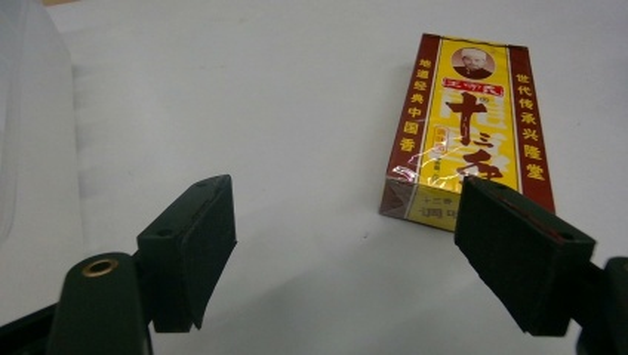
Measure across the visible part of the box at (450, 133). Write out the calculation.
Actual span ≈ 5.8 cm
Opposite edges: (399, 126), (544, 146)
Span in the image = √((544 - 399)² + (146 - 126)²) = 146 px
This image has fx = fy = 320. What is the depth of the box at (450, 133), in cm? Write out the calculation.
Distance = focal length × actual span / span in the image = 320 × 5.8 / 146 = 12.7 cm
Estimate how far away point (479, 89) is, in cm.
15.3
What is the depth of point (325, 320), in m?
0.11
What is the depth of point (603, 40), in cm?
22.6
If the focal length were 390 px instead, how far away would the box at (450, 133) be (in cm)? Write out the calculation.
Distance = focal length × actual span / span in the image = 390 × 5.8 / 146 = 15.5 cm
